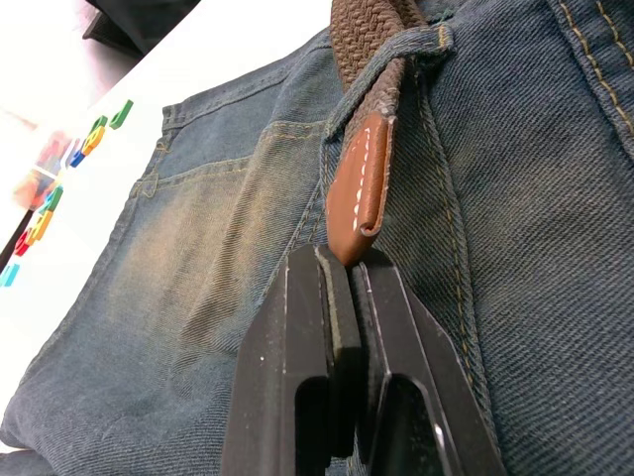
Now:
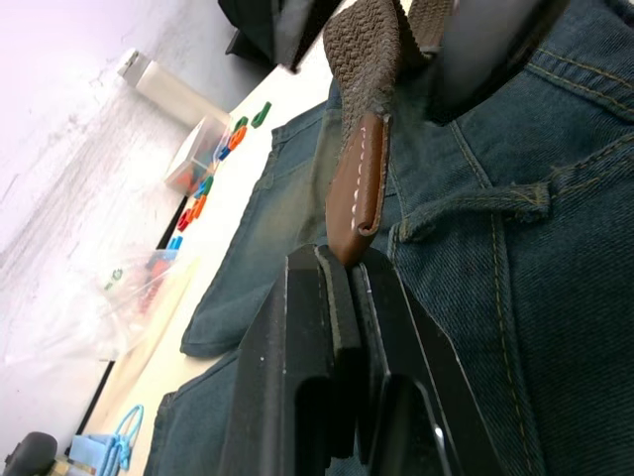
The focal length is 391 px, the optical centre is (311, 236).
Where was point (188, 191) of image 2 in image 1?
[32, 205]
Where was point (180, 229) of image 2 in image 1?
[18, 254]
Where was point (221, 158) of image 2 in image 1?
[73, 164]
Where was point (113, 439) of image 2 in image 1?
out of view
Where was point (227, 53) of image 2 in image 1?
[85, 37]
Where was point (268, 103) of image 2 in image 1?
[130, 101]
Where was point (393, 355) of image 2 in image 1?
on the gripper
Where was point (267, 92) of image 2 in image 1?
[131, 87]
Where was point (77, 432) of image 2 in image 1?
out of view
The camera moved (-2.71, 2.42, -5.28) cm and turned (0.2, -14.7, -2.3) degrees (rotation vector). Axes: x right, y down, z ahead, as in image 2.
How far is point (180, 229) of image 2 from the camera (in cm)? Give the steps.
Same point in image 1: (18, 254)
Lens distortion: small
Corrected for the turn = (18, 254) rotated by (-0.2, 14.7, 2.3) degrees = (151, 244)
Parallax in x = 151 − 180 = -29 px
Pixels from centre = 151 − 311 = -160 px
Depth = (focal length × move right − pixels from centre × move ahead) ÷ parallax = (391 × (-2.71) − (-160) × (-5.28)) ÷ (-29) = (-1059.61 − 844.8) ÷ (-29) = -1904.41 ÷ (-29) = 65.7 cm
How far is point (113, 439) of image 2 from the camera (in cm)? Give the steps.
Same point in image 1: out of view, so can't triangulate
Depth by eye ≈ 38.6 cm
